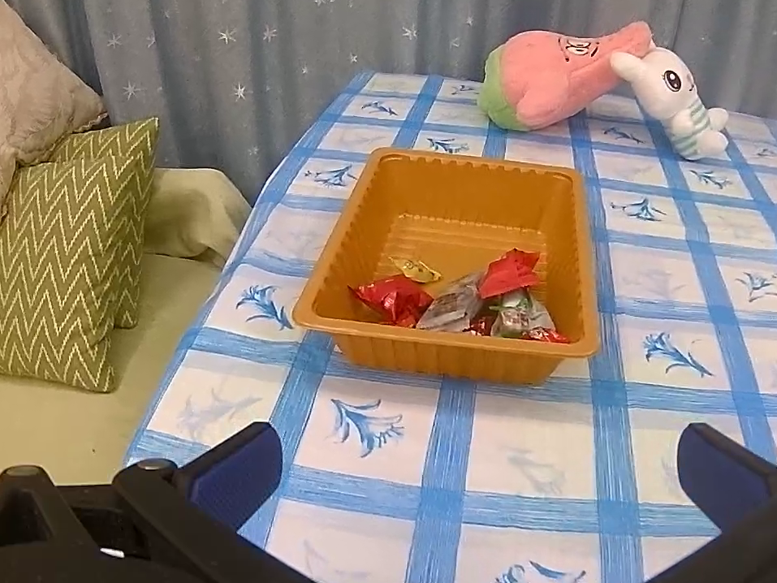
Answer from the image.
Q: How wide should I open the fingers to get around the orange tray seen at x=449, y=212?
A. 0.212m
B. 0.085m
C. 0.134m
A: A
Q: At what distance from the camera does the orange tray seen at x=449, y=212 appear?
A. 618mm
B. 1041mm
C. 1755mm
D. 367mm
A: A
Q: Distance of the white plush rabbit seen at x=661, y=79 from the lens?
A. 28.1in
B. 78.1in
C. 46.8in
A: A
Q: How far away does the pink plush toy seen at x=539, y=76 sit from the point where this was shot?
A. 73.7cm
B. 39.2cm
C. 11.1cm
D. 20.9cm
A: A
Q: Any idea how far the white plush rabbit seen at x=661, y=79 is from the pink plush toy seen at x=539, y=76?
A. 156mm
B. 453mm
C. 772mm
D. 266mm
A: A
